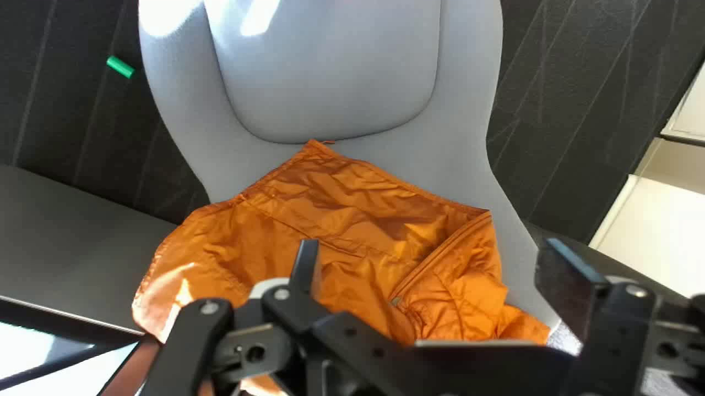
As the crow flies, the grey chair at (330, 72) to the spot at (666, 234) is 1.627 m.
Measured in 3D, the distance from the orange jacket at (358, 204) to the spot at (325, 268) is 0.154 m.
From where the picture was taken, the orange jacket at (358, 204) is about 0.757 m away.
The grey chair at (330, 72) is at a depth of 0.762 m.
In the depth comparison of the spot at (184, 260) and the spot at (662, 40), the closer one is the spot at (184, 260).
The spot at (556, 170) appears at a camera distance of 1.708 m.
